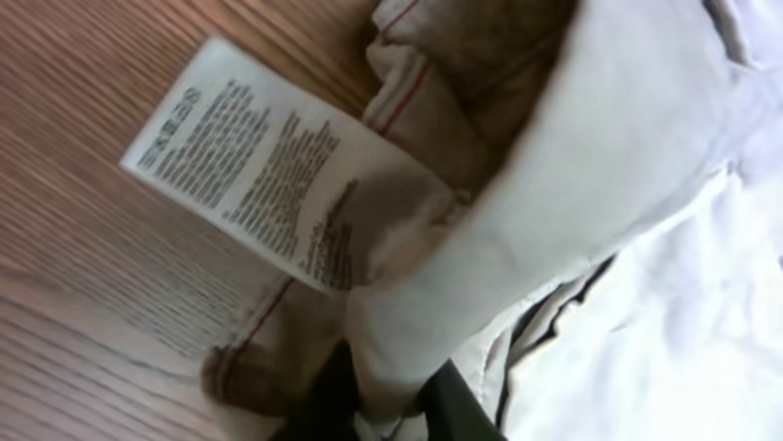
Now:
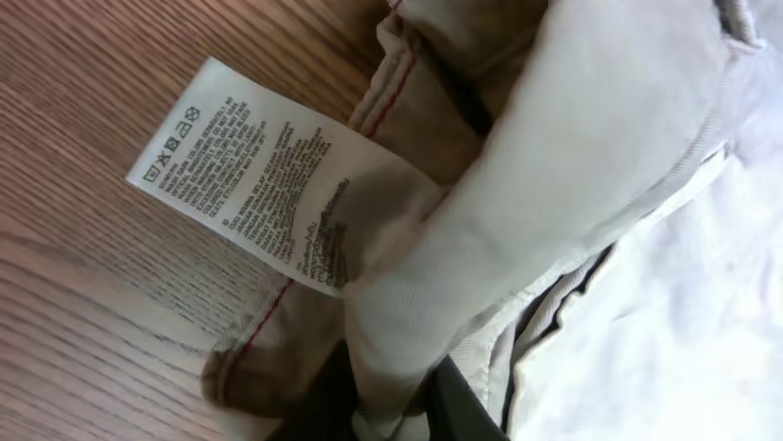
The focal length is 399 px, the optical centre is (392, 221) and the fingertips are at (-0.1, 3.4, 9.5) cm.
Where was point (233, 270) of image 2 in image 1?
[213, 294]
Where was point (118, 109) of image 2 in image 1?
[97, 136]
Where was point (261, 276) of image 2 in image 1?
[239, 297]
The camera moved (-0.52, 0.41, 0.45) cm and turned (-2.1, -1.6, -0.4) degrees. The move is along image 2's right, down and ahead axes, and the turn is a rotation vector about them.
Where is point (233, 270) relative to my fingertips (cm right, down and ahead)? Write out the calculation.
Same point in image 1: (213, 294)
Lens distortion: small
With the camera's turn undone = (213, 294) rotated by (2.1, 1.6, 0.4) degrees = (227, 277)
Disparity in y = 277 - 270 = 7 px, too small to triangulate
Estimated depth ≈ 19.7 cm
Right of the camera = (x - centre x) × depth / focal length = (233 - 392) × 19.7 / 399 = -7.9 cm
Down from the camera = (y - centre y) × depth / focal length = (270 - 221) × 19.7 / 399 = 2.4 cm
Offset = (right, down, depth) - fingertips = (-7.9, 2.4, 19.7) - (-0.1, 3.4, 9.5) = (-7.8, -1.0, 10.2) cm
Would the fingertips close on that exact spot? no
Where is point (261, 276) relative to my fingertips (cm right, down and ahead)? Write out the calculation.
Same point in image 1: (239, 297)
Lens distortion: small
With the camera's turn undone = (239, 297) rotated by (2.1, 1.6, 0.4) degrees = (252, 280)
Disparity in x = 252 - 261 = -9 px, too small to triangulate
Estimated depth ≈ 20.0 cm
Right of the camera = (x - centre x) × depth / focal length = (261 - 392) × 20.0 / 399 = -6.6 cm
Down from the camera = (y - centre y) × depth / focal length = (276 - 221) × 20.0 / 399 = 2.8 cm
Offset = (right, down, depth) - fingertips = (-6.6, 2.8, 20.0) - (-0.1, 3.4, 9.5) = (-6.5, -0.6, 10.5) cm
Would the fingertips close on that exact spot? no
